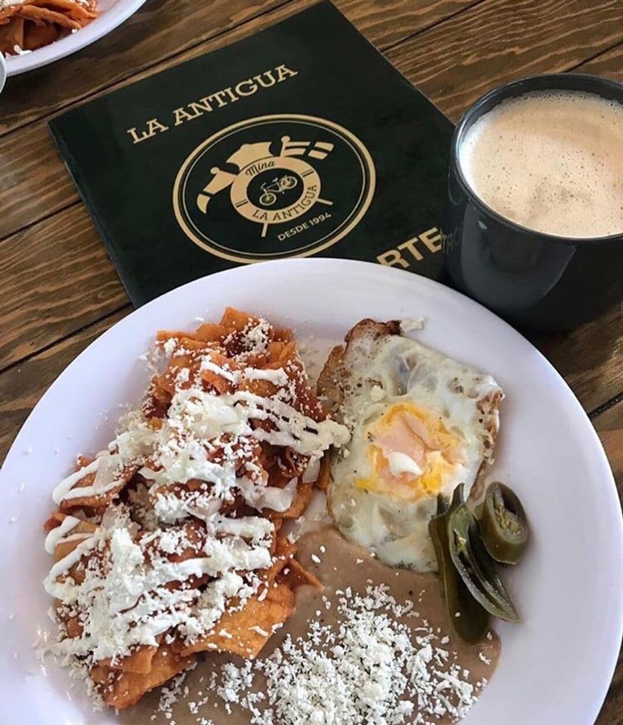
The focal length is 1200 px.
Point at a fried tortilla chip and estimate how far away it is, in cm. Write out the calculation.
Pixel: (248, 624)
Edges: (183, 653), (294, 595)
Apparent size = sqrt((294 - 183)^2 + (653 - 595)^2) = 125 px
Real size: about 4.9 cm
Depth = focal length * real size / apparent size = 1200 * 4.9 / 125 = 47.0 cm
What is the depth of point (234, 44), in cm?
67.7
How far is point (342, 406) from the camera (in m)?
0.521
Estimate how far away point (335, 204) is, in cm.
59.4
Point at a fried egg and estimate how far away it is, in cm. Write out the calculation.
Pixel: (403, 437)
Edges: (396, 566), (398, 326)
Apparent size = sqrt((398 - 396)^2 + (566 - 326)^2) = 240 px
Real size: about 10.0 cm
Depth = focal length * real size / apparent size = 1200 * 10.0 / 240 = 50.0 cm
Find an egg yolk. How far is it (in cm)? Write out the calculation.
Pixel: (412, 445)
Edges: (367, 490), (442, 423)
Apparent size = sqrt((442 - 367)^2 + (490 - 423)^2) = 101 px
Real size: about 4.2 cm
Depth = focal length * real size / apparent size = 1200 * 4.2 / 101 = 49.9 cm
